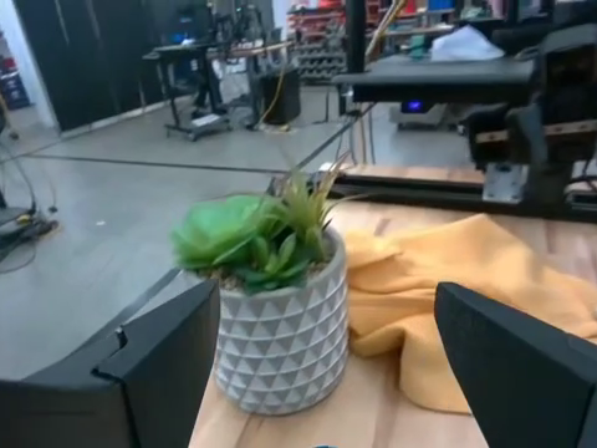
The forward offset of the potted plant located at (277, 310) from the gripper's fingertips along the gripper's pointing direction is 14.5 centimetres.
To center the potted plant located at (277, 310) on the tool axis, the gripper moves 2.0 centimetres to the left and 9.3 centimetres down.
